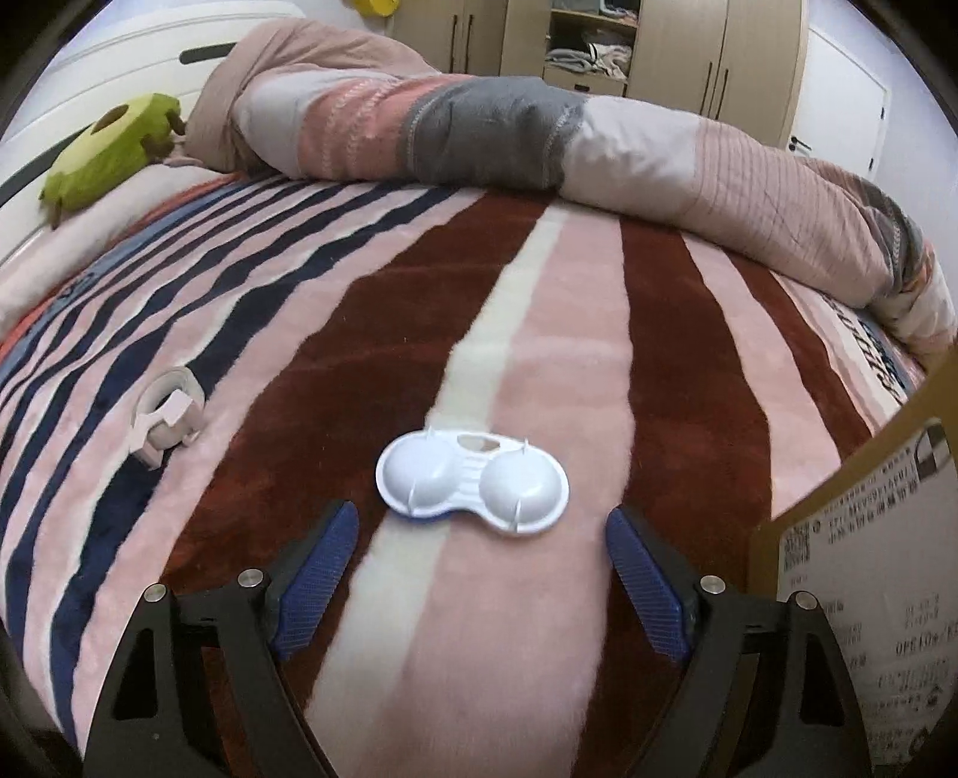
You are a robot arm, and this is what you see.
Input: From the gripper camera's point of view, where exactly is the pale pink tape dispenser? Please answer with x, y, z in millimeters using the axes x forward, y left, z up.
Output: 119, 135, -2
